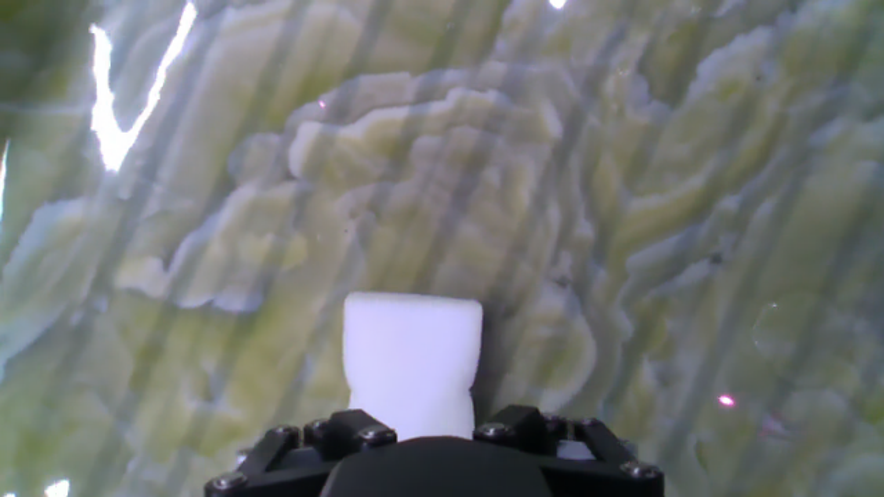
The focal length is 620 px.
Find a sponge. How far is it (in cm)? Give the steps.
Pixel: (412, 333)
Opposite edges: (344, 364), (475, 370)
Apparent size = √((475 − 344)² + (370 − 364)²) = 131 px
Physical size ≈ 6.5 cm
Distance = focal length × physical size / apparent size = 620 × 6.5 / 131 = 30.8 cm
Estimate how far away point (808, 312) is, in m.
0.333
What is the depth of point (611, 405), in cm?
33.7
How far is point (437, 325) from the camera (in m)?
0.309
